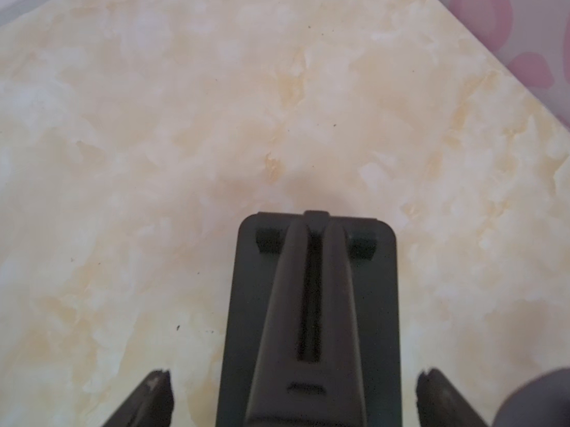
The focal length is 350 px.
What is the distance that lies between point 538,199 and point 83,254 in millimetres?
242

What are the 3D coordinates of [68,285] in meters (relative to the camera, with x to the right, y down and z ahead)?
(-0.107, 0.033, 0.176)

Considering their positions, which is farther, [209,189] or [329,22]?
[329,22]

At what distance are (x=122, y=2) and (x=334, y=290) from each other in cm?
22.1

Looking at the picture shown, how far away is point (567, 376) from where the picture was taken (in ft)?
0.539

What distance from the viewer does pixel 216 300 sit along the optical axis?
17.4cm

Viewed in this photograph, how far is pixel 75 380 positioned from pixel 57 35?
186 mm

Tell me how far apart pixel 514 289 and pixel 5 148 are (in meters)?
0.280

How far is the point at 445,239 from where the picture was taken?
0.181 metres

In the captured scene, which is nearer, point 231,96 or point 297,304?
point 297,304

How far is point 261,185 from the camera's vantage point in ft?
0.618

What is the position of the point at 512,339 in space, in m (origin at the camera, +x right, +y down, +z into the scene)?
(0.111, 0.057, 0.170)

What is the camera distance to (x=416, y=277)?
177 millimetres

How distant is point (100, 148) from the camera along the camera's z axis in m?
0.193

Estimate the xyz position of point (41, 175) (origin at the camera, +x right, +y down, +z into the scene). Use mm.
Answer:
(-132, -20, 190)

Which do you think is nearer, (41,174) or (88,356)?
(88,356)

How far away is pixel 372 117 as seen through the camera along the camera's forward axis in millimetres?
198

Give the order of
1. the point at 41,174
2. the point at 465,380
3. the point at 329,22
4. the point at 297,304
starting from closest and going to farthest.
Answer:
the point at 297,304
the point at 465,380
the point at 41,174
the point at 329,22

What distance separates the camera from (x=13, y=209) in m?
0.185

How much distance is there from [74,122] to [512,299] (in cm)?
25.1

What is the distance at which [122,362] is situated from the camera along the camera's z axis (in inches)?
6.60

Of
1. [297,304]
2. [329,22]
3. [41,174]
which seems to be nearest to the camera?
[297,304]

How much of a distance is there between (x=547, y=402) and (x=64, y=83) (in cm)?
29.6
